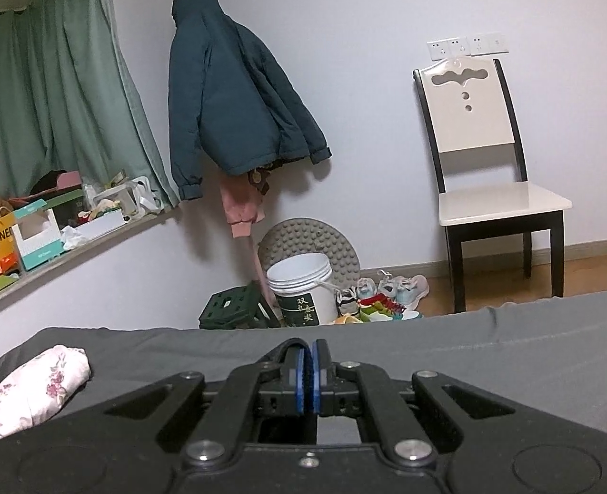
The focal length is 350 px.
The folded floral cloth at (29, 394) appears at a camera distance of 38 centimeters.
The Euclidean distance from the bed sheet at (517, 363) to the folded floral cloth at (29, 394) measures 63 centimeters.
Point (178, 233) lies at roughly 138 centimeters from the camera.
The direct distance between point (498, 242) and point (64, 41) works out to 207 centimeters.
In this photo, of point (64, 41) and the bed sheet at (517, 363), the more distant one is point (64, 41).
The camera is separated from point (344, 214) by 155 centimeters.
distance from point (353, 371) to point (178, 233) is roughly 138 centimeters
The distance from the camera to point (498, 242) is 134 centimeters.
